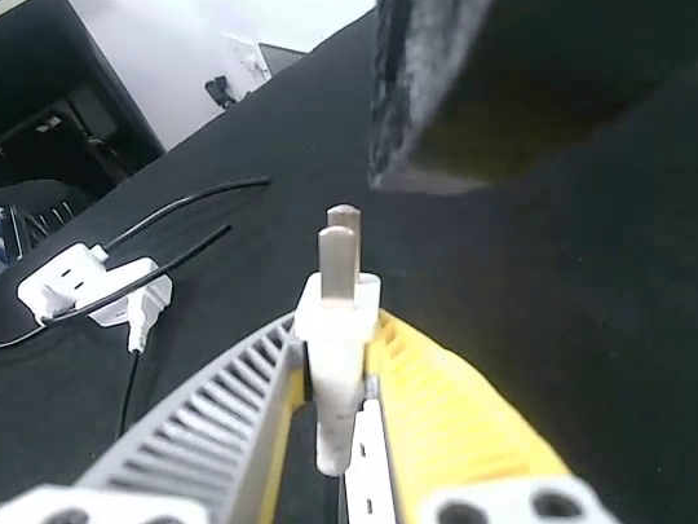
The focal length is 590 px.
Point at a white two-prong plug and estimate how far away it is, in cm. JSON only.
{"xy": [338, 309], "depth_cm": 11.3}
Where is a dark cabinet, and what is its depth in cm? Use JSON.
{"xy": [29, 83], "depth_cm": 126.8}
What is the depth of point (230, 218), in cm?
40.5
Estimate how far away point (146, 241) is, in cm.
41.3
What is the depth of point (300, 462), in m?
0.27
